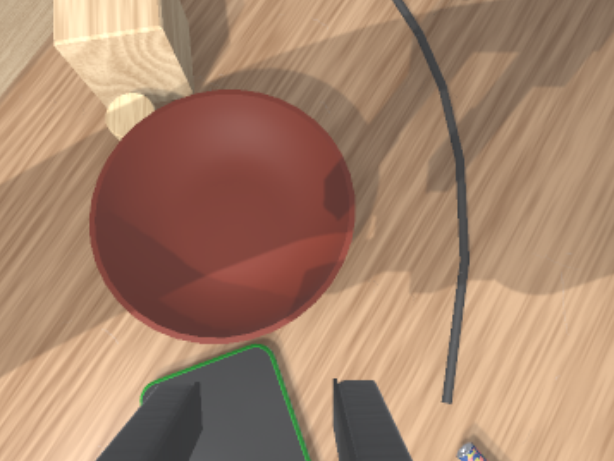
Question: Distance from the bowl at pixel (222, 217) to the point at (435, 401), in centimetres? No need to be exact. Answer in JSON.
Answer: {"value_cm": 15}

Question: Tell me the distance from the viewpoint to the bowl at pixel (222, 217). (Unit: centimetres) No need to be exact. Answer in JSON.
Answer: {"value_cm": 23}

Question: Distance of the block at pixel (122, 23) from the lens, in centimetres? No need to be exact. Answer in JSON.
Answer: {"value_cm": 21}

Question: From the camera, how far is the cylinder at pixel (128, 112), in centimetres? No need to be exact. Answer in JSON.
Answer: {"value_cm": 23}

